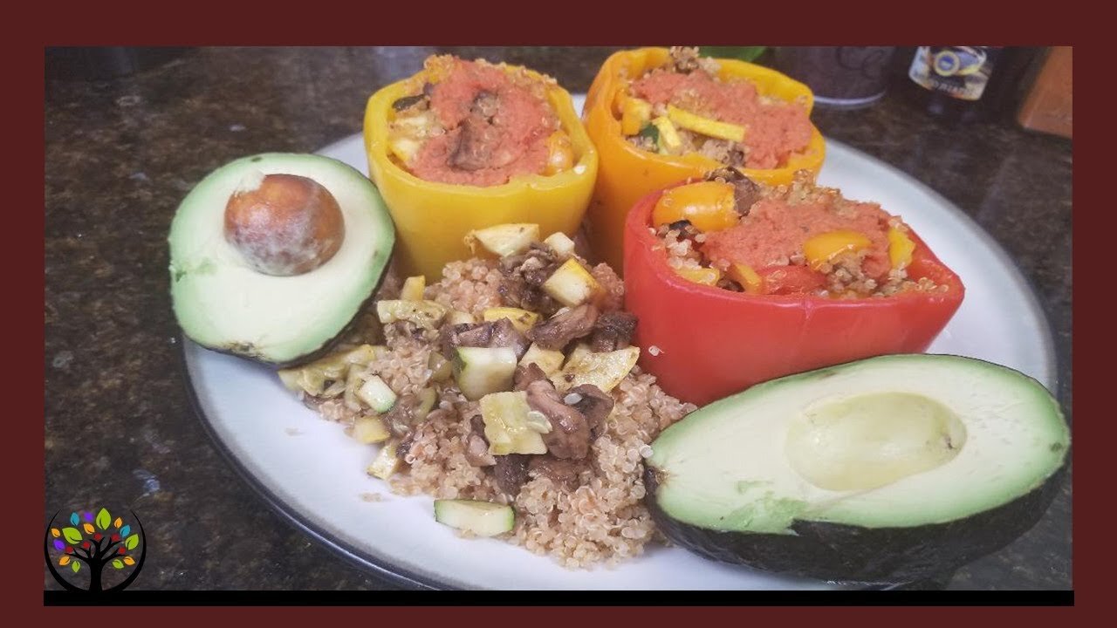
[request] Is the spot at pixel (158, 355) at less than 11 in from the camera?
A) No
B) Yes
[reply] A
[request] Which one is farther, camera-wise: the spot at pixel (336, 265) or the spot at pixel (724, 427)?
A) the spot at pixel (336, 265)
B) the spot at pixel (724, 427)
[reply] A
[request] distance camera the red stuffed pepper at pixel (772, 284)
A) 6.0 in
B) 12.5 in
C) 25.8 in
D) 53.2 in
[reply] B
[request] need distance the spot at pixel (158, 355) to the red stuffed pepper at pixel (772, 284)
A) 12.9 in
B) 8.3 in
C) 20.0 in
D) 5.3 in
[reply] B
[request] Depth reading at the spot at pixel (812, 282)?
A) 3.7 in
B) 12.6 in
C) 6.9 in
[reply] B
